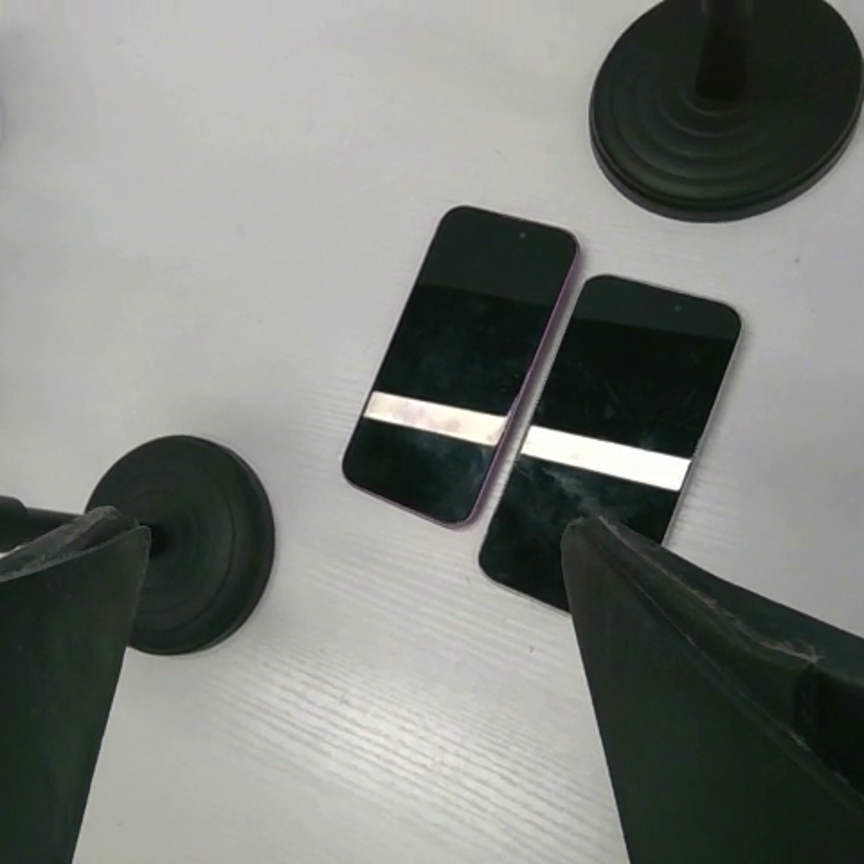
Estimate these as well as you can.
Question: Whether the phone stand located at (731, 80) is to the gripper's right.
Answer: yes

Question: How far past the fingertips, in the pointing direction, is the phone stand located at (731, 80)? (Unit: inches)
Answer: about 9.4 in

